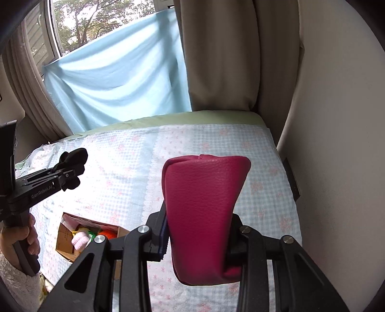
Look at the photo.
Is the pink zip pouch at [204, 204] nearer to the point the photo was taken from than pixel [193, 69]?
Yes.
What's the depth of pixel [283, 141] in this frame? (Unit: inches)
30.3 inches.
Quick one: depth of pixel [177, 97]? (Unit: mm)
954 millimeters.
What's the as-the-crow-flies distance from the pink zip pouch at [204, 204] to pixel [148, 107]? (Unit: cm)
107.1 centimeters.
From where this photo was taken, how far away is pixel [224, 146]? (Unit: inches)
23.6 inches.
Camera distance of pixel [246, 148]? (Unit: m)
0.580 meters.
